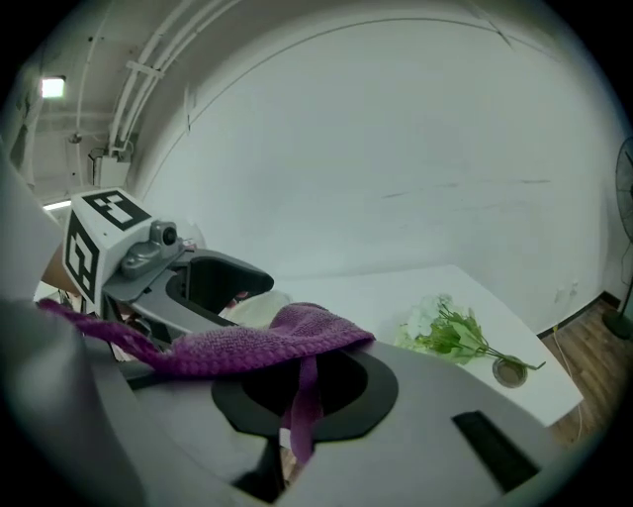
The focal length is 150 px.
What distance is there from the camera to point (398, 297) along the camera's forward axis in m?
0.41

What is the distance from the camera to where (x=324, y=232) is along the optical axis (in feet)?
2.22

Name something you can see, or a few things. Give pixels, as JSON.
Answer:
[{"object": "cloth", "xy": [262, 342]}]

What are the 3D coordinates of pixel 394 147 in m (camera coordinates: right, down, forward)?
(0.313, -0.429, 0.495)

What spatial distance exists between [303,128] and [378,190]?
1.504 feet

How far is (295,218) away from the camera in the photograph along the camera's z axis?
0.71 metres

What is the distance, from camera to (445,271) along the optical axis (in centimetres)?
46.6

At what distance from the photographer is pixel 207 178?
841 mm

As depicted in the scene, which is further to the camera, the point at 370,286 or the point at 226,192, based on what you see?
the point at 226,192

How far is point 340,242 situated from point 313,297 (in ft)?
0.90

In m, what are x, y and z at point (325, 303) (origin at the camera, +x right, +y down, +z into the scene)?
(0.029, 0.171, 0.483)

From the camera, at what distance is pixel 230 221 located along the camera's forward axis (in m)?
0.85

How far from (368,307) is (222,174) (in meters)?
1.07

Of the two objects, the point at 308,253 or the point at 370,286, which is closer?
the point at 370,286

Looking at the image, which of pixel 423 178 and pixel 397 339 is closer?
pixel 397 339

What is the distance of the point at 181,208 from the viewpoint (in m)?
1.02

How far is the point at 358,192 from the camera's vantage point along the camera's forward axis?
1.931 ft

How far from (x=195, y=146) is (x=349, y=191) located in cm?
123.7
